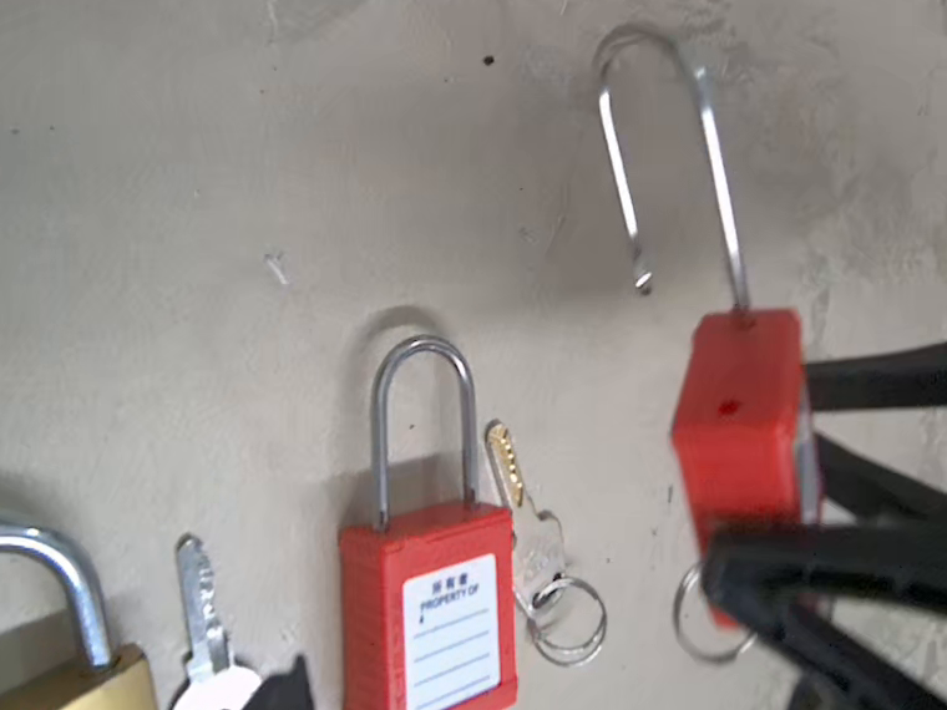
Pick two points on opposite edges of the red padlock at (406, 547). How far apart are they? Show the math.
Physical span ~ 4.2 cm
Opposite edges: (340, 549), (512, 544)
Apparent span = sqrt((512 - 340)**2 + (549 - 544)**2) = 172 px
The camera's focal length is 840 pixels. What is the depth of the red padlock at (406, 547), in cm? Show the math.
Depth = focal length * physical span / apparent span = 840 * 4.2 / 172 = 20.5 cm
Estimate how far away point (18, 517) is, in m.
0.158
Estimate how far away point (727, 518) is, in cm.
15.2
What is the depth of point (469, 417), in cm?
22.6
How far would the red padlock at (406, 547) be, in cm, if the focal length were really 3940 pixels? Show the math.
Depth = focal length * physical span / apparent span = 3940 * 4.2 / 172 = 96.2 cm
